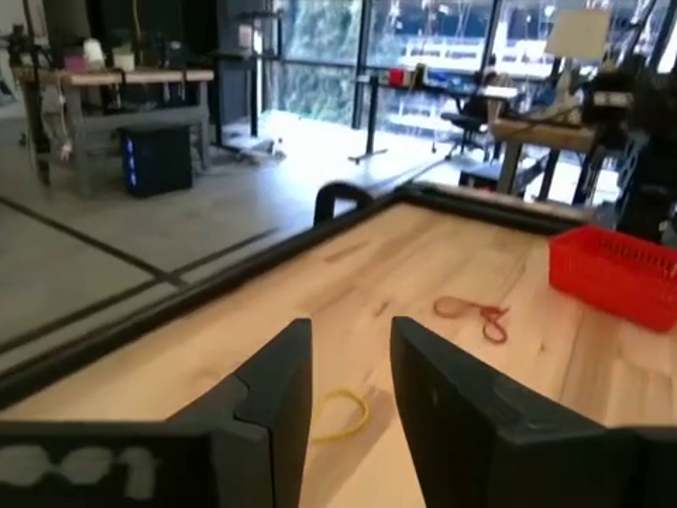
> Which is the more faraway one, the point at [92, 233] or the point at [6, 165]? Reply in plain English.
The point at [6, 165] is more distant.
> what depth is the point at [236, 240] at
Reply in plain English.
2.74 metres from the camera.
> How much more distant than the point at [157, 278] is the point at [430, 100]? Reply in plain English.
1.68 metres more distance.
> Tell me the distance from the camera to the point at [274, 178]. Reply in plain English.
Close to 3.99 metres.
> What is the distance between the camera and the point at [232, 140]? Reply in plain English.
About 4.57 metres.
